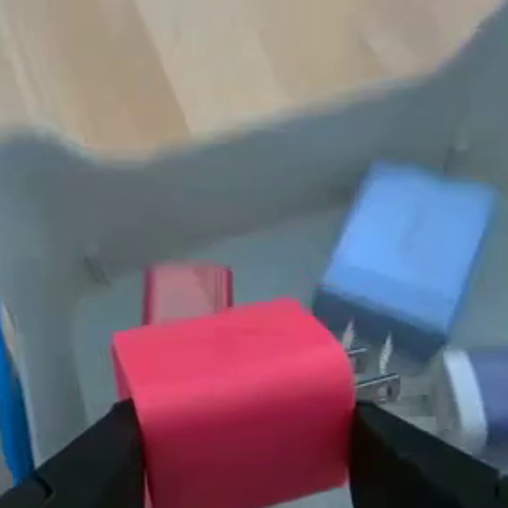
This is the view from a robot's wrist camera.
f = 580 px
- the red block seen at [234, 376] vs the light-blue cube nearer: the red block
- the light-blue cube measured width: 4.1cm
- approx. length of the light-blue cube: 6.2cm
